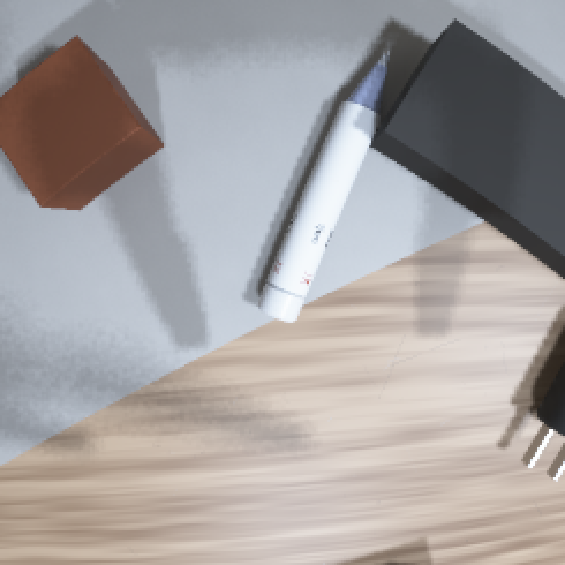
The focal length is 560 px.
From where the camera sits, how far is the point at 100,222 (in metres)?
0.180

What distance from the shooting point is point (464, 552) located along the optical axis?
193 mm

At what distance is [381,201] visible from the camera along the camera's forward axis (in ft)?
0.594

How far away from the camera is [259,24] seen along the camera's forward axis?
175 millimetres

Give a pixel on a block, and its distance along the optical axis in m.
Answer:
(540, 176), 0.154 m

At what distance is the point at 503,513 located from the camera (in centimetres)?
19.2

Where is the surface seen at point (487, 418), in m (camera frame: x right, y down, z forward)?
(0.074, 0.047, 0.188)

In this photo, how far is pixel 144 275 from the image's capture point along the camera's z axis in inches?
7.16

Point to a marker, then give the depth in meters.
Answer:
(324, 197), 0.168 meters

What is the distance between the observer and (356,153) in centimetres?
16.7

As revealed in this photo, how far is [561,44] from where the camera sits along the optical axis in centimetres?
17.7

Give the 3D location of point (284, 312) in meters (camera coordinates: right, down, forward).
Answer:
(0.001, 0.009, 0.171)
